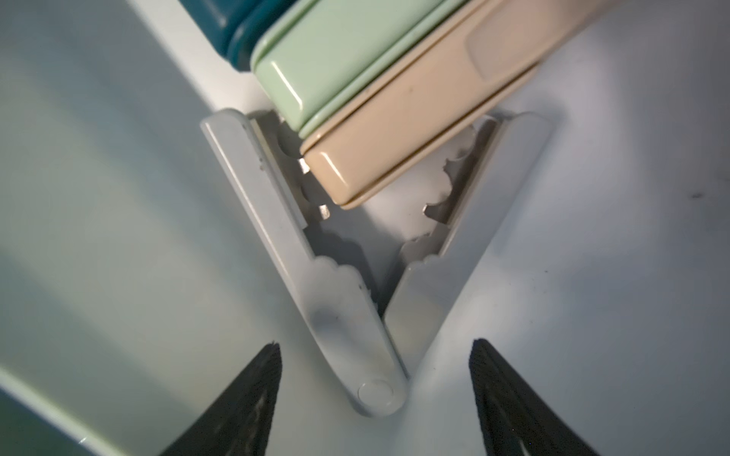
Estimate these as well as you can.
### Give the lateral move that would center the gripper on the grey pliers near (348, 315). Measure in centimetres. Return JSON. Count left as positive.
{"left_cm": 1.1}

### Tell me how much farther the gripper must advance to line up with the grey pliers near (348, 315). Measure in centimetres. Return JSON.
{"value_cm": 1.8}

